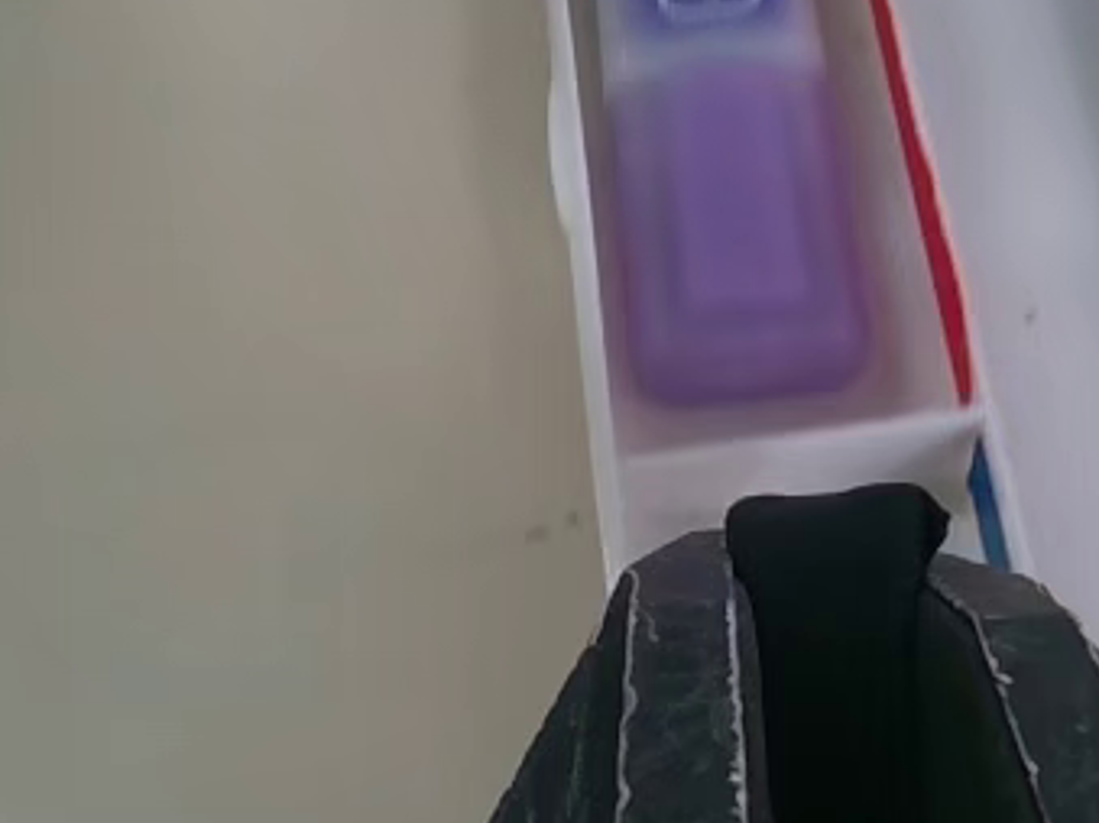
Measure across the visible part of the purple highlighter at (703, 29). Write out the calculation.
Real size ≈ 2.4 cm
Endpoints: (602, 44), (811, 15)
Size in the image = sqrt((811 - 602)^2 + (44 - 15)^2) = 211 px
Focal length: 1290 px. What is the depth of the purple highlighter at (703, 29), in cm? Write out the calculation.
Distance from the camera = focal length * real size / size in the image = 1290 * 2.4 / 211 = 14.7 cm
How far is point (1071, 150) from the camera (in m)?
0.149
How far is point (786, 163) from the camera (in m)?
0.137
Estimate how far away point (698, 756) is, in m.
0.067
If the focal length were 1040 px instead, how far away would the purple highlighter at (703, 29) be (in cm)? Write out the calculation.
Distance from the camera = focal length * real size / size in the image = 1040 * 2.4 / 211 = 11.8 cm
